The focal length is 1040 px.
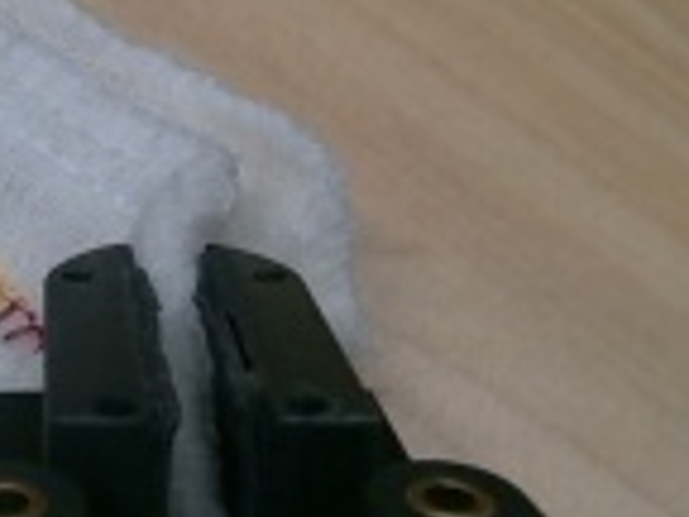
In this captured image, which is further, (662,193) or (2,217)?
(662,193)

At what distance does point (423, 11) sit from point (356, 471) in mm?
101

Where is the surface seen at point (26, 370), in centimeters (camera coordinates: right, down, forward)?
(-3.0, 1.1, 9.6)

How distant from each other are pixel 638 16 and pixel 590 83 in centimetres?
1.6

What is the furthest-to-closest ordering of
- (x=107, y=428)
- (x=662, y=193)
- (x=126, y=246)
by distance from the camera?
(x=662, y=193) > (x=126, y=246) > (x=107, y=428)

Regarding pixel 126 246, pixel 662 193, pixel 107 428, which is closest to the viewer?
pixel 107 428

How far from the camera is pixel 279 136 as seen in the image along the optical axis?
0.114 m

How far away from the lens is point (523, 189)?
15.1 centimetres

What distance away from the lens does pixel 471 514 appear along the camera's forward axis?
0.238ft

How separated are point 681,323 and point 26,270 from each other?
0.085 meters

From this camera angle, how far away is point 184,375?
91 millimetres

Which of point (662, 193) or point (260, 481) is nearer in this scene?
point (260, 481)

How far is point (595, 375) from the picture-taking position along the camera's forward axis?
140mm

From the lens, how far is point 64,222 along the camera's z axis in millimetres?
104

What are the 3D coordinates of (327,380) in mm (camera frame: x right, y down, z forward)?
(-2, 9, 79)

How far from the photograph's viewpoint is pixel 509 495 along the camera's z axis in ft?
0.243

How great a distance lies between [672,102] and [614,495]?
0.194ft

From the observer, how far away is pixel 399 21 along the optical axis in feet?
0.524

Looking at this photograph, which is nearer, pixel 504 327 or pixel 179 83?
pixel 179 83

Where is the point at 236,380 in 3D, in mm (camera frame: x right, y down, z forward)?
(-8, 9, 80)

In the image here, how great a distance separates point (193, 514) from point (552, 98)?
0.095 m

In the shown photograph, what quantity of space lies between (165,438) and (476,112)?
3.67 inches

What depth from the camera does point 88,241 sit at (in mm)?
103
